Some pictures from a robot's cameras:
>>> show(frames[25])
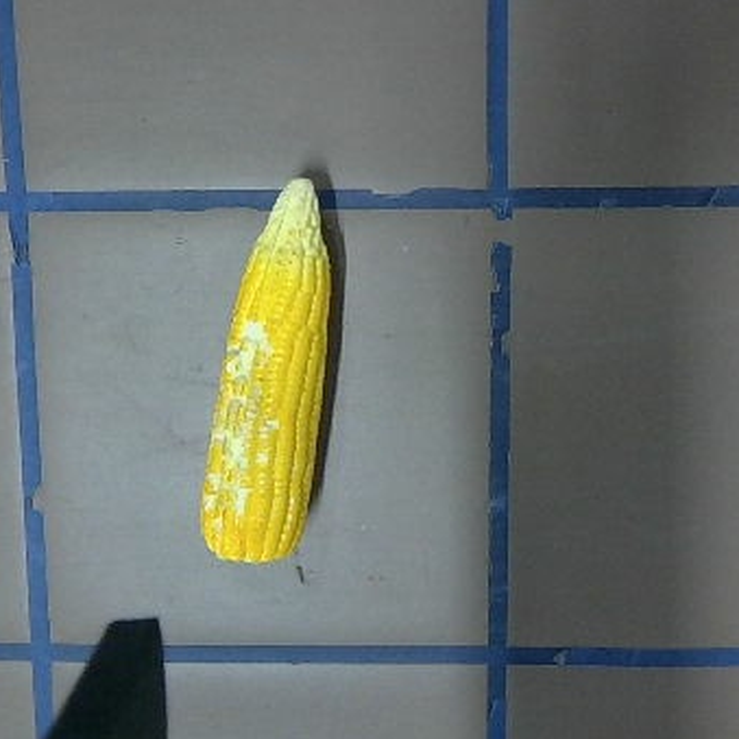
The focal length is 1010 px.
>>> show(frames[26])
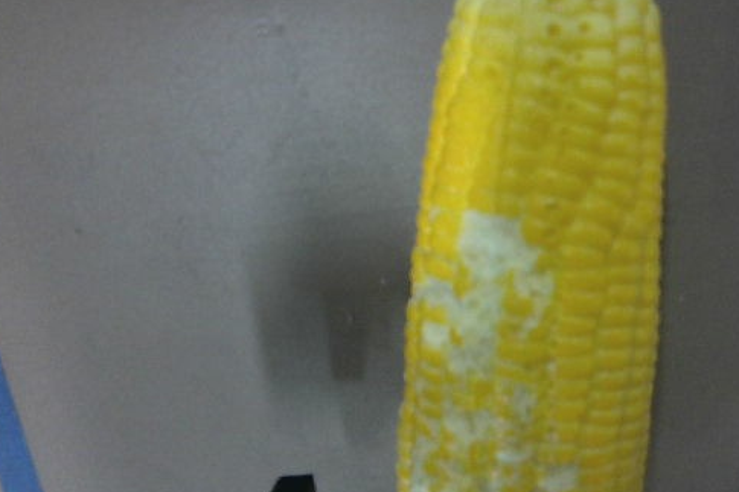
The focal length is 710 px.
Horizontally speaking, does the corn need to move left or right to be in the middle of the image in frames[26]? left
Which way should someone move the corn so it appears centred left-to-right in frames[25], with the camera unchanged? right
